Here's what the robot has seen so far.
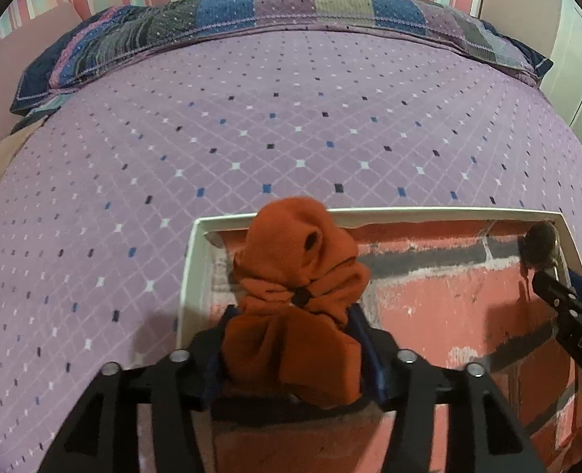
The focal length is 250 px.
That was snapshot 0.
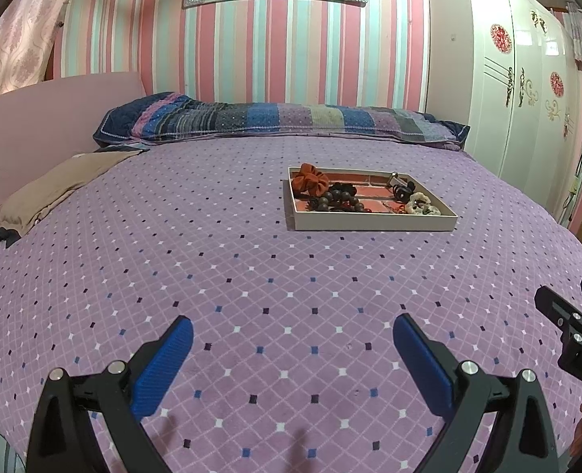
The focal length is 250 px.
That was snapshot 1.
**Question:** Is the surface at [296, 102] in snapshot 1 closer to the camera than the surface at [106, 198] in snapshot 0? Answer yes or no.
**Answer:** no

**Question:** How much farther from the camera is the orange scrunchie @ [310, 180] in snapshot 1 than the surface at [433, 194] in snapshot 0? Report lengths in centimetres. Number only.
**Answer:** 30.6

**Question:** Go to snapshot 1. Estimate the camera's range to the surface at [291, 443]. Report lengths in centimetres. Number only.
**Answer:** 14.7

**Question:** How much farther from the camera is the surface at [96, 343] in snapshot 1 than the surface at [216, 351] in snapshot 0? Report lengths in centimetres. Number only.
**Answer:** 11.7

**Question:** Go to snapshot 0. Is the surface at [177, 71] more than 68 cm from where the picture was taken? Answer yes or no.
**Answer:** no

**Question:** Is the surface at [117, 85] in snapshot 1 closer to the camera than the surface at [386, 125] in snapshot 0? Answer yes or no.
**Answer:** no

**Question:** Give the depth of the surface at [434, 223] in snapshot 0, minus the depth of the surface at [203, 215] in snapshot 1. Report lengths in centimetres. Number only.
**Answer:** -31.0

